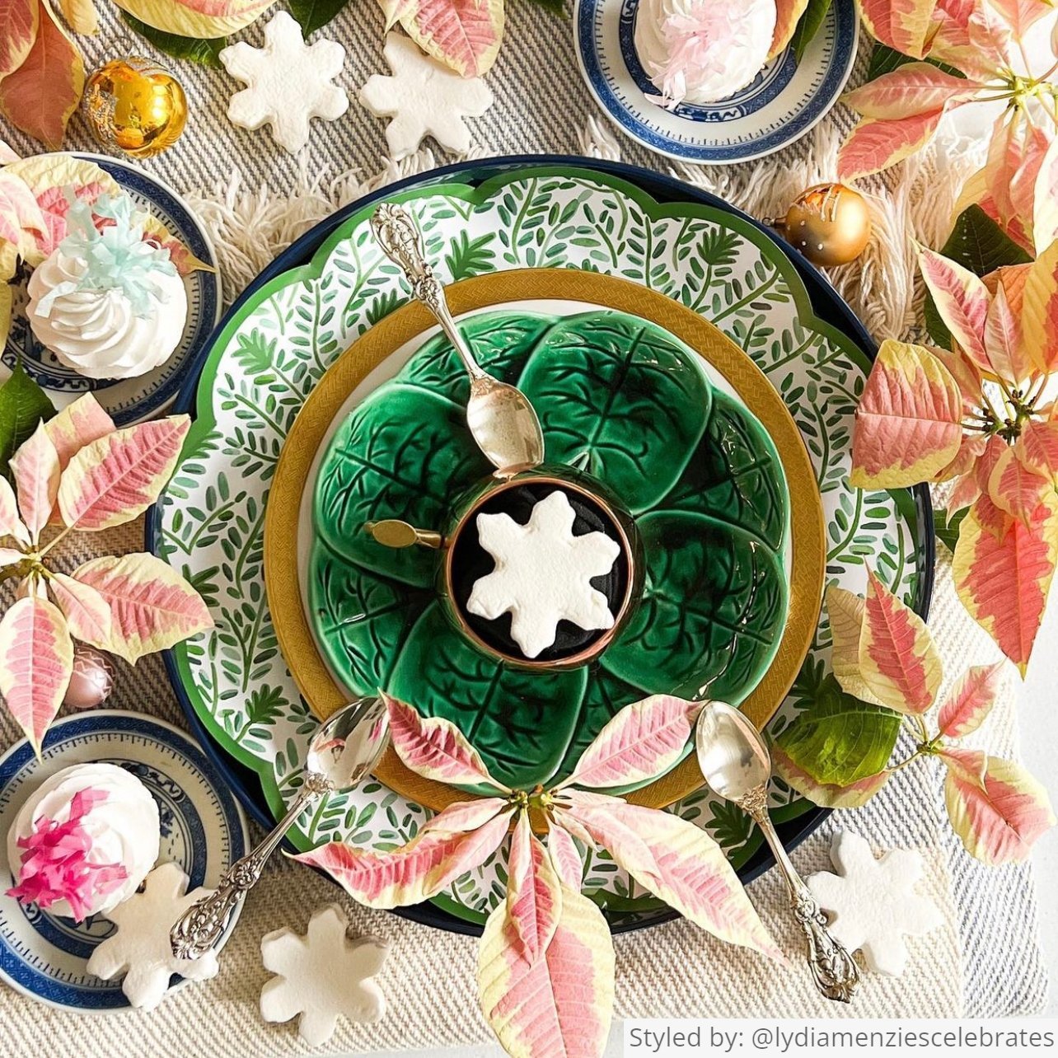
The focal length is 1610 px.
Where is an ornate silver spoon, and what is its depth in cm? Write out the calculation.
Position in the image: (749, 790)
Edges: (709, 704), (849, 1000)
Span in pixels = √((849 − 709)² + (1000 − 704)²) = 327 px
Actual span ≈ 15.8 cm
Depth = focal length × actual span / span in pixels = 1610 × 15.8 / 327 = 77.8 cm
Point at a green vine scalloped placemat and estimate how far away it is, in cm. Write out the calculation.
Position in the image: (375, 289)
Edges: (179, 648), (798, 283)
Span in pixels = √((798 − 179)² + (648 − 283)²) = 719 px
Actual span ≈ 35.5 cm
Depth = focal length × actual span / span in pixels = 1610 × 35.5 / 719 = 79.5 cm
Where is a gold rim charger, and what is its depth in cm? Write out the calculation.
Position in the image: (489, 298)
Edges: (269, 502), (815, 484)
Span in pixels = √((815 − 269)² + (502 − 484)²) = 546 px
Actual span ≈ 26.6 cm
Depth = focal length × actual span / span in pixels = 1610 × 26.6 / 546 = 78.4 cm
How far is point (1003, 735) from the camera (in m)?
0.890
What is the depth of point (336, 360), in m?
0.788
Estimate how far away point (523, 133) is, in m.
0.853
